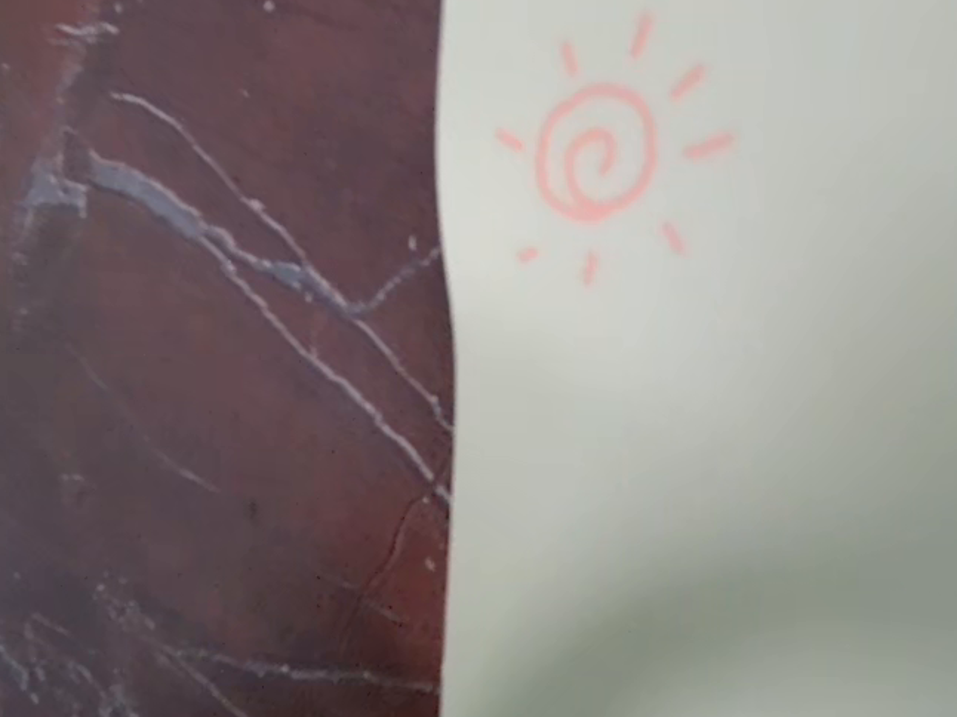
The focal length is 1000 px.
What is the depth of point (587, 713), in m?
0.10
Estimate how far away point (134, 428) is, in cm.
14.6
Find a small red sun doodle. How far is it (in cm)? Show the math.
Pixel: (608, 134)
Opposite edges: (532, 168), (695, 63)
Span in the image = √((695 − 532)² + (168 − 63)²) = 194 px
Actual span ≈ 1.7 cm
Distance = focal length × actual span ÷ span in the image = 1000 × 1.7 ÷ 194 = 8.8 cm
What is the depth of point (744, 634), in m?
0.09
